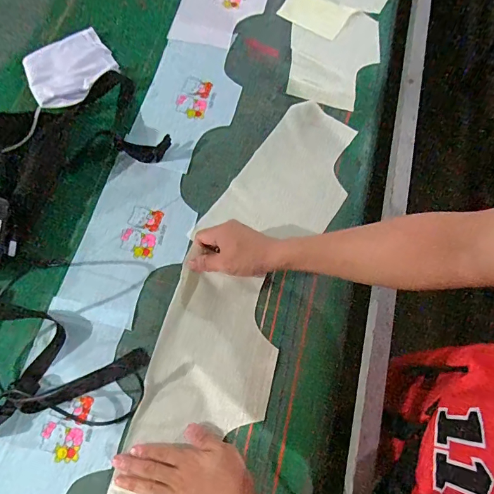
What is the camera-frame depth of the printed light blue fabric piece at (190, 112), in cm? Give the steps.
Edges: (215, 47), (163, 168)
Actual size parallel to the image plane ≈ 22.5 cm
Size in pixels = sqrt((215 - 163)^2 + (168 - 47)^2) = 132 px
Focal length ≈ 390 px
Distance from the camera = focal length * actual size / size in pixels = 390 * 22.5 / 132 = 66.5 cm
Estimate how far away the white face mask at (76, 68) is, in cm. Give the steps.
Edges: (30, 91), (110, 51)
Actual size parallel to the image plane ≈ 15.3 cm
Size in pixels = sqrt((110 - 30)^2 + (91 - 51)^2) = 89 px
Distance from the camera = focal length * actual size / size in pixels = 390 * 15.3 / 89 = 67.0 cm
